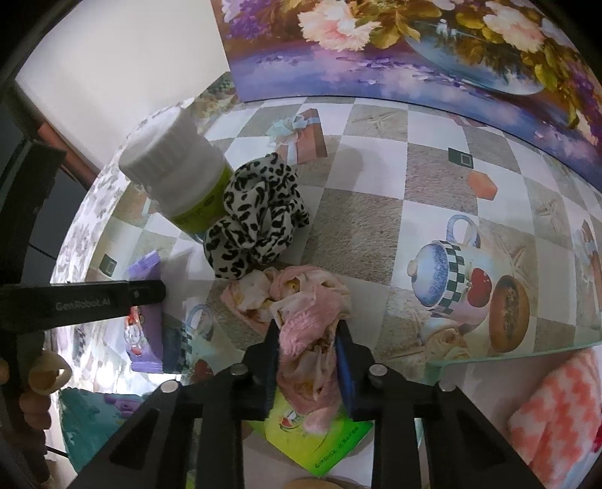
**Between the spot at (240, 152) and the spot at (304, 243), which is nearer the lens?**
spot at (304, 243)

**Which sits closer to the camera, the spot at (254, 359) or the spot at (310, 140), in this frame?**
spot at (254, 359)

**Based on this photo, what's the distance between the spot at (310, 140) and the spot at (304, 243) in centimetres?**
11.1

